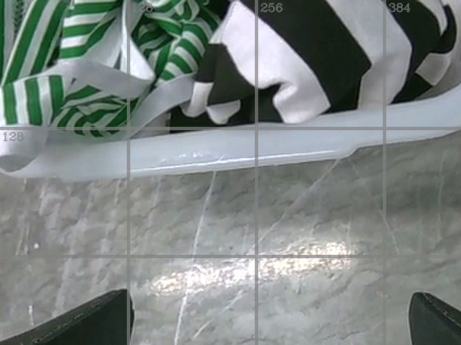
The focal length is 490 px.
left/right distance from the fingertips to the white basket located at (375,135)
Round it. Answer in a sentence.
It comes to 4 cm right.
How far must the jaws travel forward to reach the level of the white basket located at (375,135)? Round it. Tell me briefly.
Close to 6 cm.
